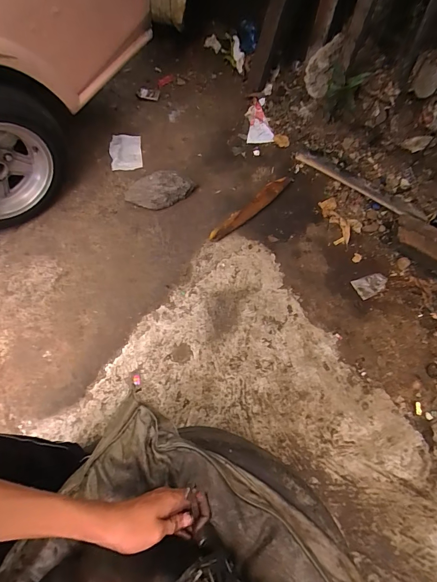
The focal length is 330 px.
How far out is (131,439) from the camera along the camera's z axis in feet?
1.774

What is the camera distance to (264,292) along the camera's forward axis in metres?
1.227

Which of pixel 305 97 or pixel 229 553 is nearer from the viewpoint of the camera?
pixel 229 553

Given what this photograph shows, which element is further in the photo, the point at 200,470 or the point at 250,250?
the point at 250,250

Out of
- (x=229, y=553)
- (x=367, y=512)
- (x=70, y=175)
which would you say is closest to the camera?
(x=229, y=553)

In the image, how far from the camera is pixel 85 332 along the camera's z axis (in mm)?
1170

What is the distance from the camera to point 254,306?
3.972ft

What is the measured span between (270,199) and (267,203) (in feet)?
0.070

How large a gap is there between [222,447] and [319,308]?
72.8cm

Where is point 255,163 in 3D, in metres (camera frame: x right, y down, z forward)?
(0.157, -0.540, 1.381)

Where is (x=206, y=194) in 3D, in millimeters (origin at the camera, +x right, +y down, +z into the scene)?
(-51, -398, 1350)

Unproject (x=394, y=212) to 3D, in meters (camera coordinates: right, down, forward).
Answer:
(0.669, -0.301, 1.245)

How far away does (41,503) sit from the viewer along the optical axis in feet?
1.150

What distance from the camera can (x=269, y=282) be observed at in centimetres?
123.5

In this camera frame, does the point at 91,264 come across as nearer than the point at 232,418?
No

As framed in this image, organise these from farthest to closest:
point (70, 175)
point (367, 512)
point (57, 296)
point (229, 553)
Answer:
point (70, 175) > point (57, 296) > point (367, 512) > point (229, 553)

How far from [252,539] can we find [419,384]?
2.872 feet

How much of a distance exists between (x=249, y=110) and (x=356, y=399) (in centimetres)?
128.9

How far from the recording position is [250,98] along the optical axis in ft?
4.985

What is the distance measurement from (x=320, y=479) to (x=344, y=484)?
0.076 meters

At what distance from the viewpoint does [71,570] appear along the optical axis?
1.452 feet

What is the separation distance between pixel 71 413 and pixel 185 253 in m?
0.687

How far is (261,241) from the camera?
4.200 feet
